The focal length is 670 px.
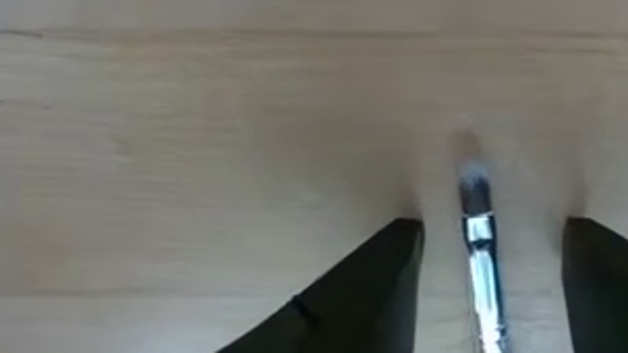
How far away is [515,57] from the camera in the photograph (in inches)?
3.26

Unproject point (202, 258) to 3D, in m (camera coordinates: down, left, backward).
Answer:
(0.012, 0.017, -0.108)

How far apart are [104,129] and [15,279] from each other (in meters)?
0.033

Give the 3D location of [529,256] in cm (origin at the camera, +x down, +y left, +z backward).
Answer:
(1.2, -3.2, -9.8)

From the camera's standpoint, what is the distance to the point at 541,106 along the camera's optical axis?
86mm

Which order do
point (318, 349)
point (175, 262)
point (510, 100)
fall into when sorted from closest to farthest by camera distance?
point (318, 349) → point (510, 100) → point (175, 262)

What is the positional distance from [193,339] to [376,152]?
4.7 cm

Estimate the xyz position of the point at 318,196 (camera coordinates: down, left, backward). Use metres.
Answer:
(0.003, -0.001, -0.099)

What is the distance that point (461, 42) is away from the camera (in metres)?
0.083

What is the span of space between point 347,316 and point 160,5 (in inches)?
1.80

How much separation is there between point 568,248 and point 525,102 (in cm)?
2.5

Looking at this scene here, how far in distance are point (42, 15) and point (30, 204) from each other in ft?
0.100

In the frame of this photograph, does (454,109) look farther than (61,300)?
No

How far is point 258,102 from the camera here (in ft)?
0.303

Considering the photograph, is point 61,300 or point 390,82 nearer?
point 390,82

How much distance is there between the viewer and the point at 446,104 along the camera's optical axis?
0.088 m

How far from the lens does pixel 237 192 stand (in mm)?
101

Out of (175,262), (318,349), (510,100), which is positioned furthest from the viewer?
(175,262)

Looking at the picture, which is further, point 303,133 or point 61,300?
point 61,300

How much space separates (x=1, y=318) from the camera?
12.1cm

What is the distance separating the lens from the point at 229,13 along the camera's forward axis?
87 mm

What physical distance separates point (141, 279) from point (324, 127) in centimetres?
4.1

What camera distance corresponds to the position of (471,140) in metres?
0.090
